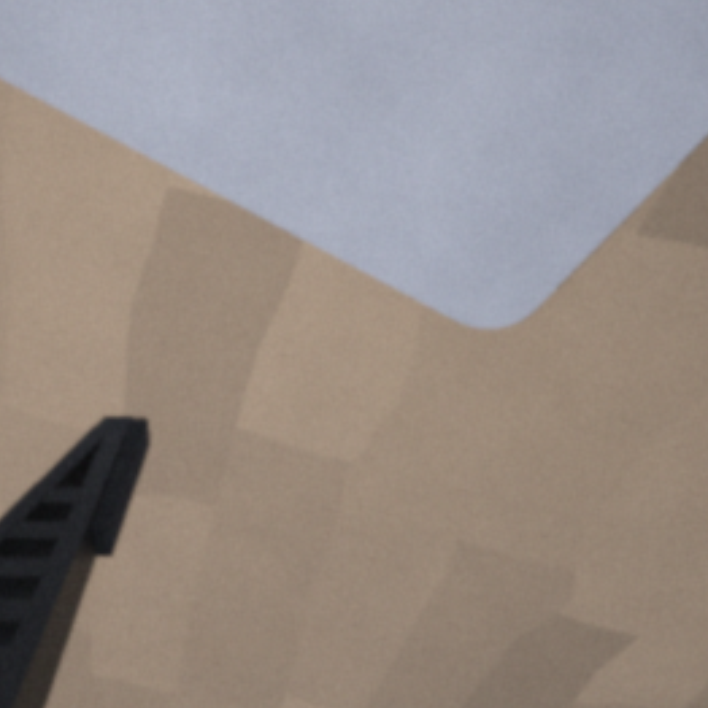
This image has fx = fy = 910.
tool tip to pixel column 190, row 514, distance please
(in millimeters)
207 mm away.
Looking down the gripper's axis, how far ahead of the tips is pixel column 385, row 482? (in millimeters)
129 mm forward.
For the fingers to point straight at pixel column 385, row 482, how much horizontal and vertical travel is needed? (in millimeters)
1 mm to the left and 114 mm down, then it's aligned.
